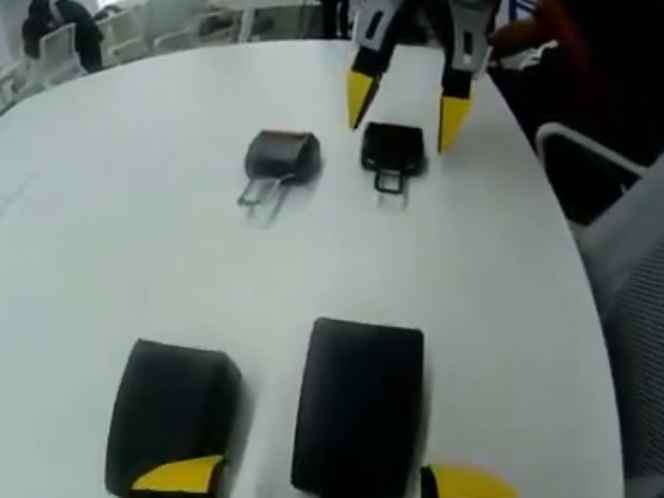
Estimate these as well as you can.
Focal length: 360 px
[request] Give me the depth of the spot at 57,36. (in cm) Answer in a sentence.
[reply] The camera is separated from the spot at 57,36 by 170.0 cm.
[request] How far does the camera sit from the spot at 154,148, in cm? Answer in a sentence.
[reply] The spot at 154,148 appears at a camera distance of 33.8 cm.
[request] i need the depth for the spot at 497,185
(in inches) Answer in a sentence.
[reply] Along the camera's viewing axis, the spot at 497,185 is 11.3 in out.
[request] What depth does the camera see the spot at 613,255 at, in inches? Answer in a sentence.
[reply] The spot at 613,255 sits 8.0 in from the camera.
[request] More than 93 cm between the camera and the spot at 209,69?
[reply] no
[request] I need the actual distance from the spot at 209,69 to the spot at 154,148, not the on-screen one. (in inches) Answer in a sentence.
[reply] The distance separating the spot at 209,69 and the spot at 154,148 is roughly 10.8 in.
